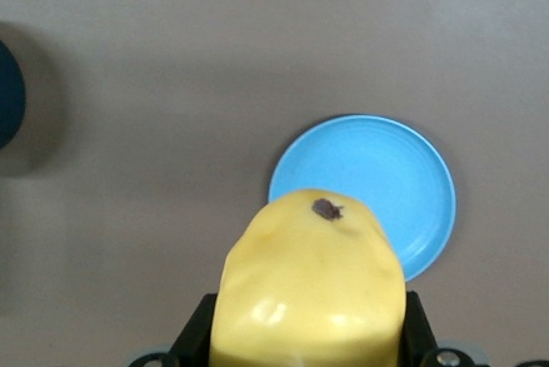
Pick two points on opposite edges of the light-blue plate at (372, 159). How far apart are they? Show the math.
Actual size ≈ 19.1 cm
Opposite edges: (296, 140), (452, 228)
Size in the image = sqrt((452 - 296)^2 + (228 - 140)^2) = 179 px
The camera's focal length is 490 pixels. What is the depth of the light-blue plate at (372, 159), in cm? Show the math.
Depth = focal length * actual size / size in the image = 490 * 19.1 / 179 = 52.3 cm
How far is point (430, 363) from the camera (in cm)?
11.2
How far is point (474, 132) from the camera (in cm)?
51.5
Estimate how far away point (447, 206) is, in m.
0.519
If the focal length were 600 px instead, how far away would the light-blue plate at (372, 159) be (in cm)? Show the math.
Depth = focal length * actual size / size in the image = 600 * 19.1 / 179 = 64.0 cm
